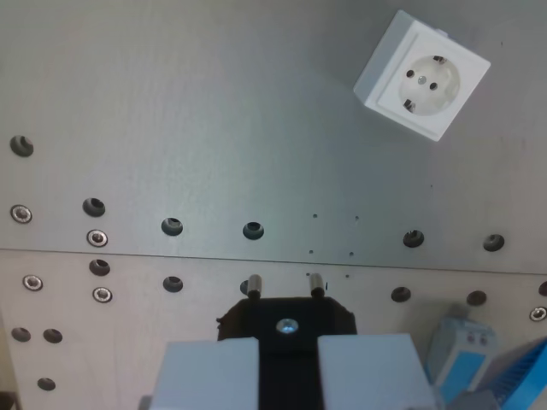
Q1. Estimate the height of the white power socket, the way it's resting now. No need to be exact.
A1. As it sits, the white power socket is 5 cm tall.

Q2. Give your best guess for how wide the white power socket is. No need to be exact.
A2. To grasp the white power socket, the gripper must open about 7 cm.

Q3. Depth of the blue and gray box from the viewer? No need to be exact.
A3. The blue and gray box is at a depth of 46 cm.

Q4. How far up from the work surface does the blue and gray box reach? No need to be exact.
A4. In this pose, the height of the blue and gray box is 4 cm.

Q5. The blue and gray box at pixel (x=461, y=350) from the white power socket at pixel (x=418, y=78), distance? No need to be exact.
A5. A string stretched from the blue and gray box at pixel (x=461, y=350) to the white power socket at pixel (x=418, y=78) would measure 25 cm.

